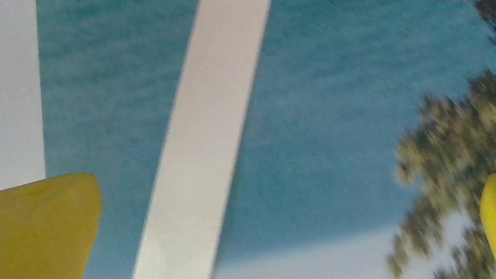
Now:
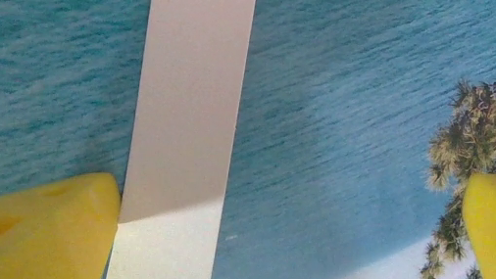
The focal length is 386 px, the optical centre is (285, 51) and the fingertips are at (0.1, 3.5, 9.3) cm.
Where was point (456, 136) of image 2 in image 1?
[422, 140]
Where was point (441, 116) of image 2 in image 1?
[408, 120]
